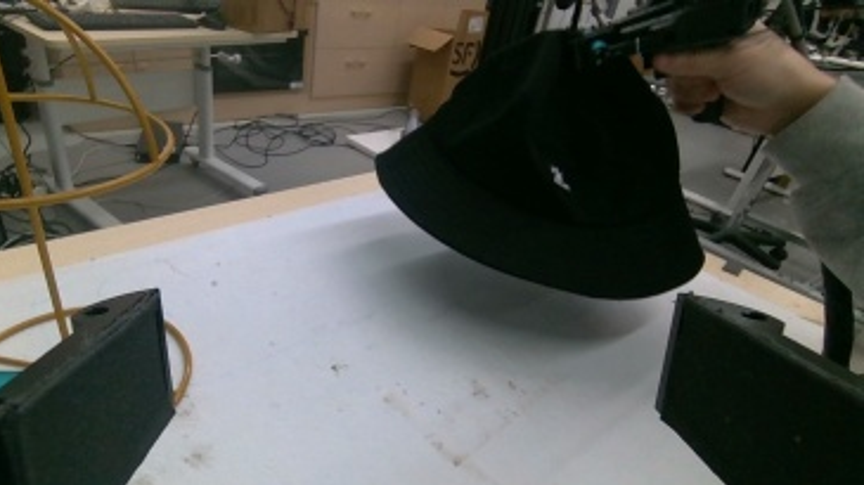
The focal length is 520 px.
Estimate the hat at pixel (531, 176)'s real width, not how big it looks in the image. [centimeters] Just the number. 27.0
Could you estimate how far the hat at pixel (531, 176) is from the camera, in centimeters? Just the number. 43.8
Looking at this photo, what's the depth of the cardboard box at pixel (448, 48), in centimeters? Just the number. 288.4
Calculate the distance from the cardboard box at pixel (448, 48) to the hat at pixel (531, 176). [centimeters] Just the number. 276.0
